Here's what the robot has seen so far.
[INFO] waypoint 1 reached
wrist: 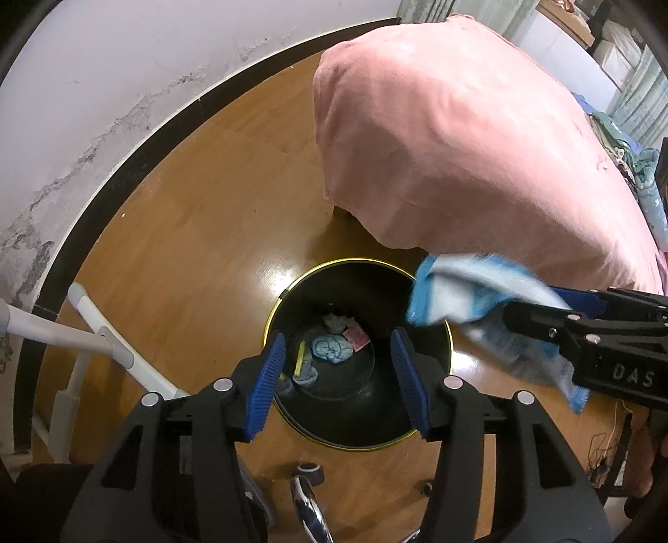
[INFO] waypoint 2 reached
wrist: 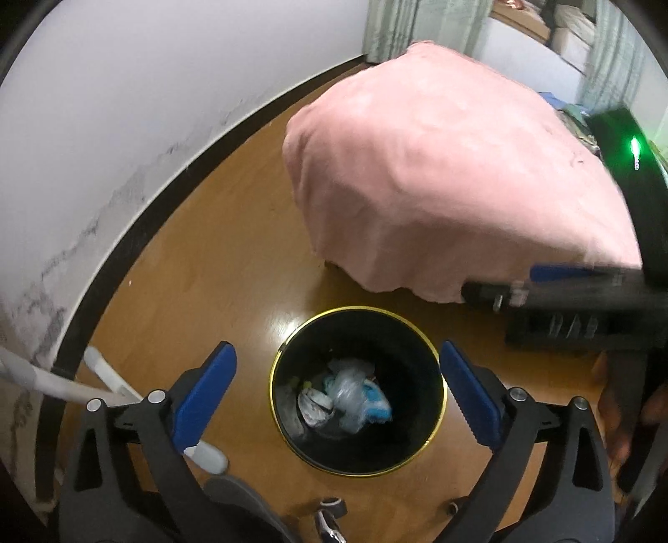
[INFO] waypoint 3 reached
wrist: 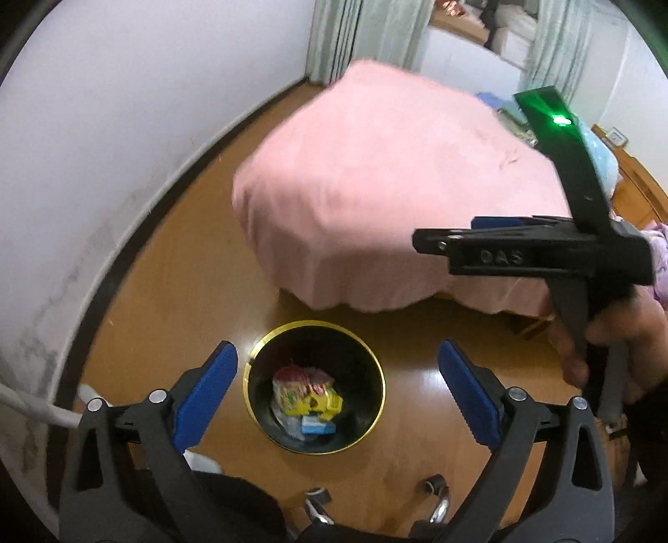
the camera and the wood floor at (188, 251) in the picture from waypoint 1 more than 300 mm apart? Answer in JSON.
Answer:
{"result": true}
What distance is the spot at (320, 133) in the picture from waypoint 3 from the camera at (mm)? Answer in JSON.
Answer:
{"result_mm": 531}
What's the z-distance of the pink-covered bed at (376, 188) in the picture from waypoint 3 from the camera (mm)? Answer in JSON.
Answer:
{"result_mm": 435}
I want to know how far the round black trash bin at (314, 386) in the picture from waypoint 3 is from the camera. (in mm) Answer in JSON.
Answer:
{"result_mm": 492}
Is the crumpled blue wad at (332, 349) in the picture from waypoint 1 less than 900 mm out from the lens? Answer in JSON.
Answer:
{"result": true}
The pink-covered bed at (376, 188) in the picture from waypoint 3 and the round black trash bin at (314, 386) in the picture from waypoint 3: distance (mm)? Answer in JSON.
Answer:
{"result_mm": 406}
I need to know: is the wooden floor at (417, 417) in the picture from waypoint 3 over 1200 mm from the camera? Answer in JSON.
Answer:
{"result": false}
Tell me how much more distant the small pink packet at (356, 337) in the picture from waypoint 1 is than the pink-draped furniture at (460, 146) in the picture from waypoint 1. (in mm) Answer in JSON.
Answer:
{"result_mm": 279}
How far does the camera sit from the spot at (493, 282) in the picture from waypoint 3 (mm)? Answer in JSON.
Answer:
{"result_mm": 468}
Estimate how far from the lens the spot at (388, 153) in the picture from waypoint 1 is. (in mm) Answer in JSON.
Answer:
{"result_mm": 298}
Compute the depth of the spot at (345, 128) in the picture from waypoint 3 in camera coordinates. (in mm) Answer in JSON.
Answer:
{"result_mm": 578}
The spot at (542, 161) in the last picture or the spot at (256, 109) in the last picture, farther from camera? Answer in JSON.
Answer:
{"result": "spot at (256, 109) in the last picture"}
